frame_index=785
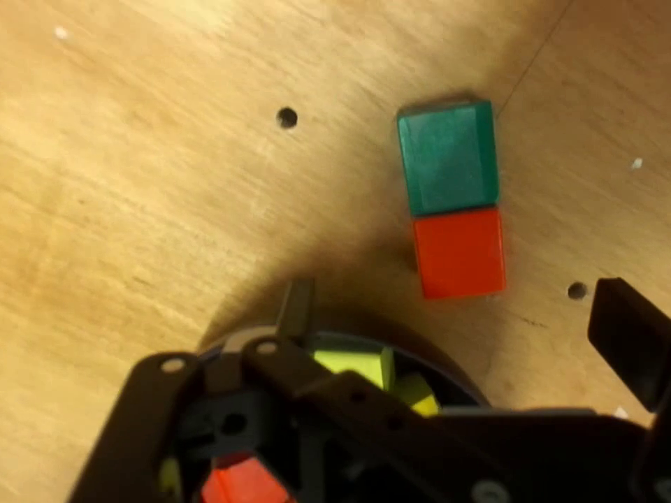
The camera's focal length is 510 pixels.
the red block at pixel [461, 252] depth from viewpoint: 21.3 centimetres
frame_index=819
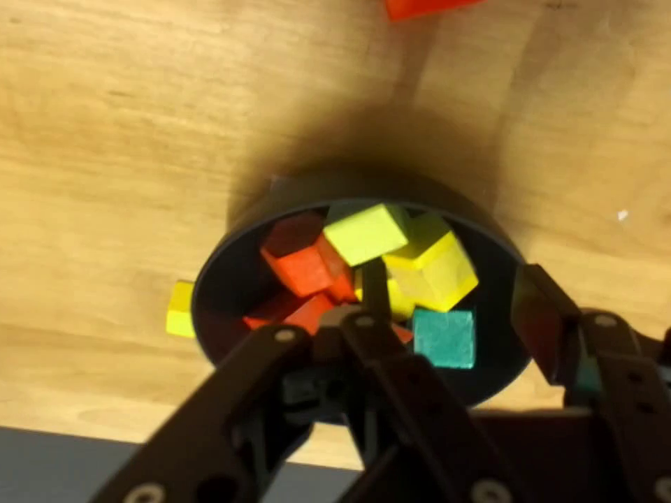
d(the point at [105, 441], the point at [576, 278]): 41.8 centimetres
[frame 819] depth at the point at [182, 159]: 26.8 centimetres
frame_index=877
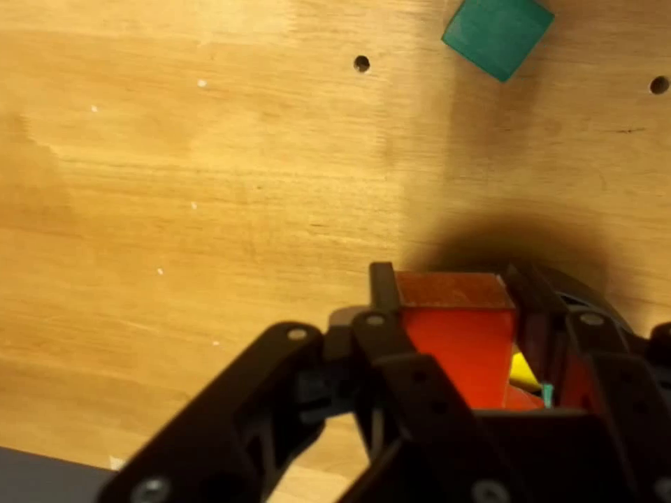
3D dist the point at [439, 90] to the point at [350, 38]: 5.8 centimetres
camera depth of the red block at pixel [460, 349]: 14.9 centimetres
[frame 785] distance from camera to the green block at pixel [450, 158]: 20.1 centimetres
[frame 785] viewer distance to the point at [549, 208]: 23.1 centimetres
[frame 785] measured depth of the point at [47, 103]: 24.1 centimetres
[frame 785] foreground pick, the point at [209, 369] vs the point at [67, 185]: The point at [209, 369]
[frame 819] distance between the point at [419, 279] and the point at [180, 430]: 18.0 centimetres
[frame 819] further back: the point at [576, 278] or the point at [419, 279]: The point at [576, 278]
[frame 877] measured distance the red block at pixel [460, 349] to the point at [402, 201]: 19.1 centimetres
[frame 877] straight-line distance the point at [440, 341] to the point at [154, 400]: 42.2 centimetres
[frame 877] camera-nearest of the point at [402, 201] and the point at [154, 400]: The point at [402, 201]
